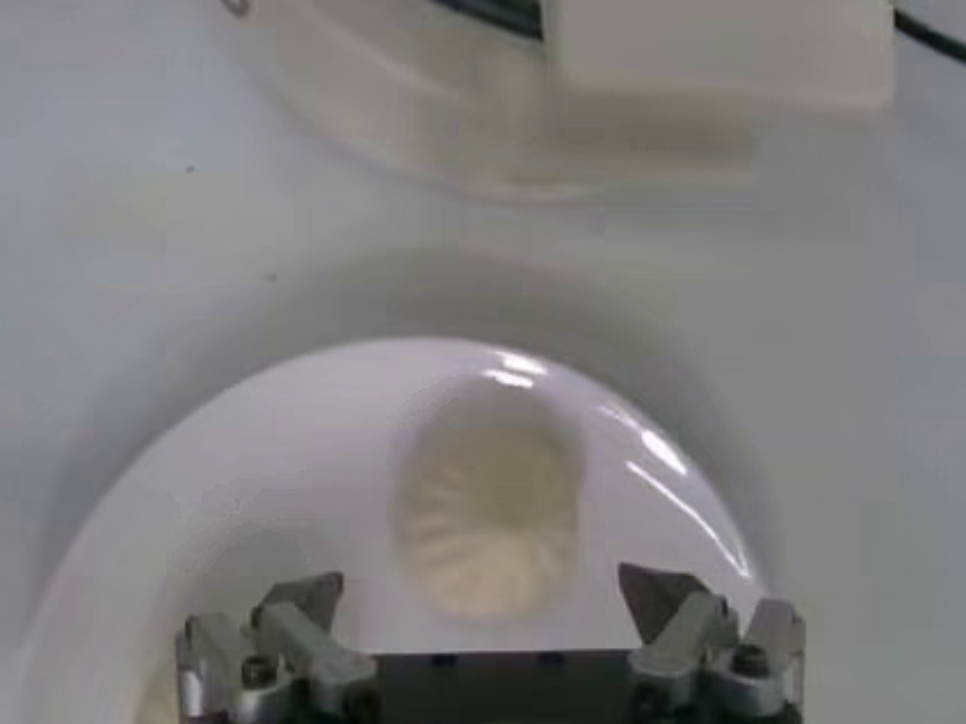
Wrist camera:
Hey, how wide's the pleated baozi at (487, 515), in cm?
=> 7.7
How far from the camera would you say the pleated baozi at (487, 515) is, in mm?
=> 297
